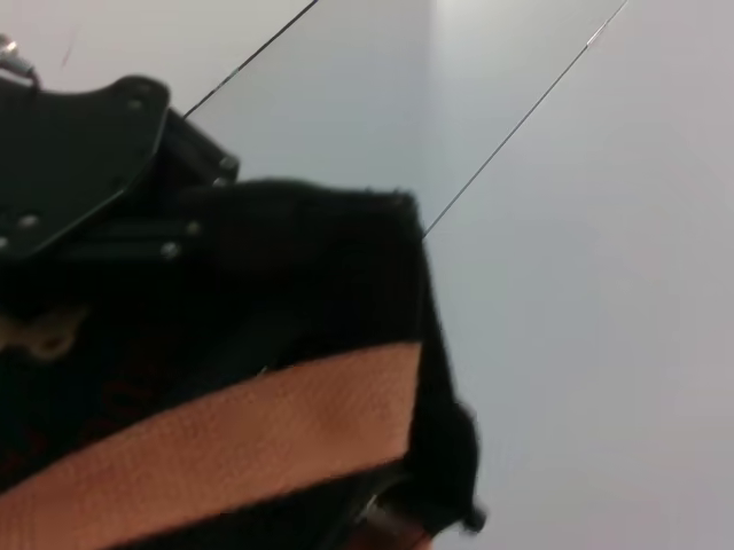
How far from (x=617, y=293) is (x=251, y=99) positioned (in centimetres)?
52.5

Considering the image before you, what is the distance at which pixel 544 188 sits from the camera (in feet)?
2.497

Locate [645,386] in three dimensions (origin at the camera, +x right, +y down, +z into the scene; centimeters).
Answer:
(24.0, 9.8, 62.1)

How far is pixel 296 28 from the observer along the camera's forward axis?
98.6 centimetres

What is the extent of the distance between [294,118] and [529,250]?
1.158 ft

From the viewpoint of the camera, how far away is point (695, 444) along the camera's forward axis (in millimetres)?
587

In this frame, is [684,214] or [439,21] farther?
[439,21]

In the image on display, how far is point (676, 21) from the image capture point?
0.882 m

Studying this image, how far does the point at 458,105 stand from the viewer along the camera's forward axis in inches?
33.57

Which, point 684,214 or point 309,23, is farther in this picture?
point 309,23

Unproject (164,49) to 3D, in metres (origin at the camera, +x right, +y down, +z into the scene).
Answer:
(-0.254, -0.275, 0.848)

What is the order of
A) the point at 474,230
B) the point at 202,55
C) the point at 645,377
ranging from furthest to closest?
the point at 202,55
the point at 474,230
the point at 645,377

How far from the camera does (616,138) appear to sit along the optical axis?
78.7 cm

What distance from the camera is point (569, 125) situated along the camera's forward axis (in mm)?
807

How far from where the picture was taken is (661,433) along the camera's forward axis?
596mm

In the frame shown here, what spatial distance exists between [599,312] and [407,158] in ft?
0.942

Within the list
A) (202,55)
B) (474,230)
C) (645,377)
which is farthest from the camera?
(202,55)

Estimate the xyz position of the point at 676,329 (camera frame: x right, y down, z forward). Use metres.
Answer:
(0.278, 0.049, 0.647)

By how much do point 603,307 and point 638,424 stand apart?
11.9cm

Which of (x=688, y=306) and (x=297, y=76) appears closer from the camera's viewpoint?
(x=688, y=306)

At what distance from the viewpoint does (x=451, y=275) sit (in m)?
0.714

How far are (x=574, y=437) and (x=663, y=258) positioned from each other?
21.2cm

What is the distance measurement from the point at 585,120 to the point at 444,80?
184 mm
